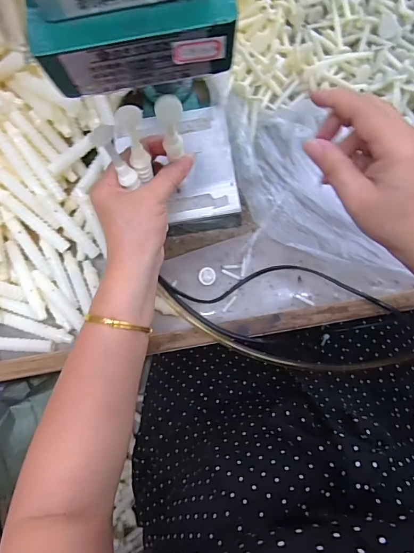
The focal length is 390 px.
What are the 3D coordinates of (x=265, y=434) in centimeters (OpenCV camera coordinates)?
(5.5, 14.9, 36.3)

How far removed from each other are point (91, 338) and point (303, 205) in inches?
10.59

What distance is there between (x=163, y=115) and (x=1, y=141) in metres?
0.21

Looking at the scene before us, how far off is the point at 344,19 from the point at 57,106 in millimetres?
334

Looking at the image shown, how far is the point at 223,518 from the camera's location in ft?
1.03

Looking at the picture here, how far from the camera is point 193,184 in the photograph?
40.4cm

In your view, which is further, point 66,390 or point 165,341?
point 165,341

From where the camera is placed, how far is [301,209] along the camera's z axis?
0.43 meters

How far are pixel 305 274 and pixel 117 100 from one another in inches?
11.10

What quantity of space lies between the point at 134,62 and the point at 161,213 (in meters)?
0.14

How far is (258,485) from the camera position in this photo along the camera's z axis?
1.030ft

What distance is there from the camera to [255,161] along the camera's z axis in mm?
439

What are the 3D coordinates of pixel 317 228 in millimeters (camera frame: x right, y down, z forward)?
(122, -53, 428)

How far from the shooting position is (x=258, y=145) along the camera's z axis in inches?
17.48

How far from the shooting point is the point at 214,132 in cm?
40.3

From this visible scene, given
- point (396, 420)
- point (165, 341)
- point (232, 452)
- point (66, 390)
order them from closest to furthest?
point (66, 390)
point (232, 452)
point (165, 341)
point (396, 420)

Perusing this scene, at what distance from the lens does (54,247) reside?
0.42m

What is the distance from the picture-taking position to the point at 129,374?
32.8 centimetres

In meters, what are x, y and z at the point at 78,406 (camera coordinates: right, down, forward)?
(-0.101, 0.102, 0.303)

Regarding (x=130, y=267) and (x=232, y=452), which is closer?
(x=130, y=267)

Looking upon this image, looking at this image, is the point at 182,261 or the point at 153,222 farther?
the point at 182,261

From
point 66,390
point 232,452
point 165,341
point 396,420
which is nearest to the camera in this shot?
point 66,390

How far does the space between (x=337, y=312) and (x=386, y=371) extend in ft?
0.43
